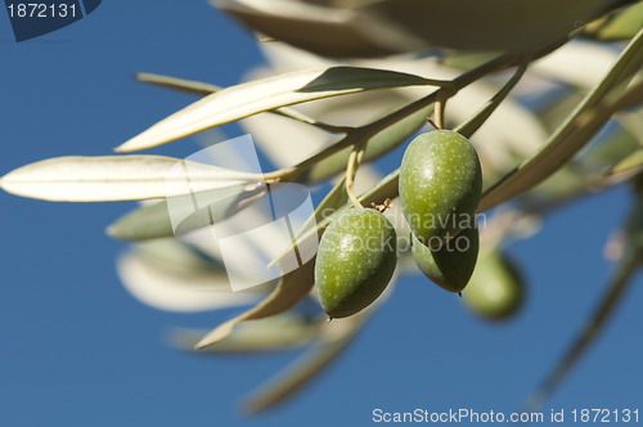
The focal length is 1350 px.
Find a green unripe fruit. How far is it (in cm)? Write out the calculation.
Pixel: (440, 185)
Edge pixels: (434, 246), (445, 130)
Size in the image = sqrt((445 - 434)^2 + (246 - 130)^2) = 117 px
True size: about 1.9 cm
Depth = focal length * true size / size in the image = 1350 * 1.9 / 117 = 21.9 cm
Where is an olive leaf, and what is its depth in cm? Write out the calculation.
Pixel: (268, 98)
Edge pixels: (116, 149), (448, 82)
Size in the image = sqrt((448 - 116)^2 + (149 - 82)^2) = 339 px
True size: about 6.1 cm
Depth = focal length * true size / size in the image = 1350 * 6.1 / 339 = 24.3 cm
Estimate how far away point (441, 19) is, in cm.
23.6
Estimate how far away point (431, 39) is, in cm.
23.8
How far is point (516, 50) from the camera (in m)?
0.253
